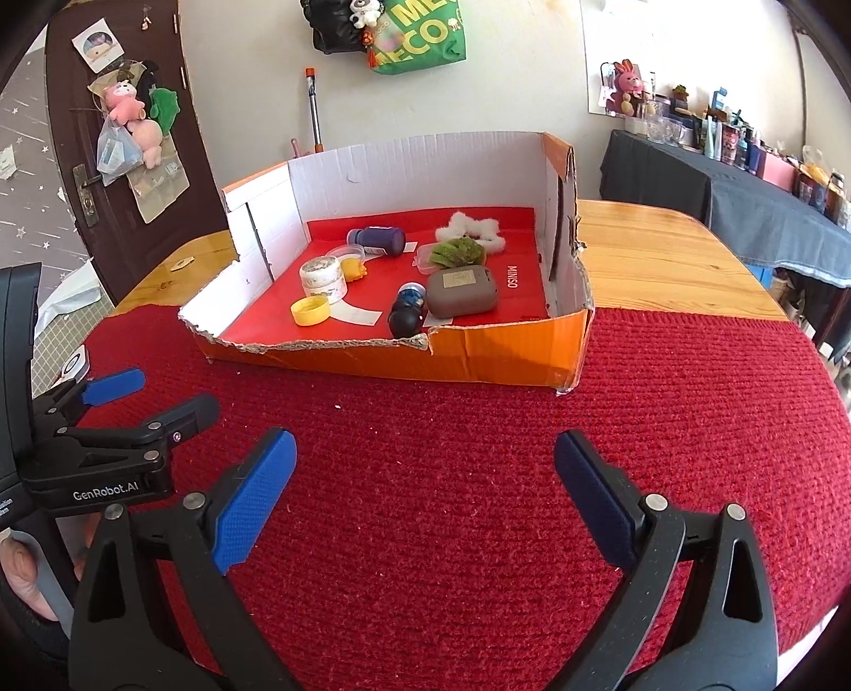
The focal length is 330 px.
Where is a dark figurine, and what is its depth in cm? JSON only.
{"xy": [407, 313], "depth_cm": 19.7}
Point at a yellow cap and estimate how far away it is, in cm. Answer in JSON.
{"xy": [311, 311], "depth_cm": 23.1}
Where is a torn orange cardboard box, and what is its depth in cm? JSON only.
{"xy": [478, 357], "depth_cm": 15.4}
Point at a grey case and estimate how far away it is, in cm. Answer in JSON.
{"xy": [461, 292], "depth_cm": 21.2}
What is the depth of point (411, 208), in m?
0.328
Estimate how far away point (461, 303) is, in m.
0.211
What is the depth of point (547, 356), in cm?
14.9
